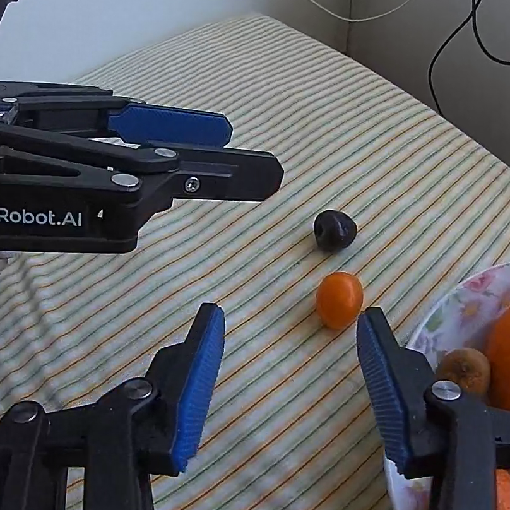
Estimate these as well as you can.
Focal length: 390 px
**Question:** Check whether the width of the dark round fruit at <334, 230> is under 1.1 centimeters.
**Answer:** Nope.

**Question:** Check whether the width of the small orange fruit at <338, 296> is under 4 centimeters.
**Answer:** Yep.

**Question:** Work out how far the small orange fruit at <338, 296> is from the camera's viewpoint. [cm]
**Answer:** Roughly 18.6 centimeters.

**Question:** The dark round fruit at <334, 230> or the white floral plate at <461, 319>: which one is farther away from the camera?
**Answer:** The dark round fruit is farther.

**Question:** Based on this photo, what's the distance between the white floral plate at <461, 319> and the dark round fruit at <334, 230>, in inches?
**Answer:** Straight line: 3.3 inches.

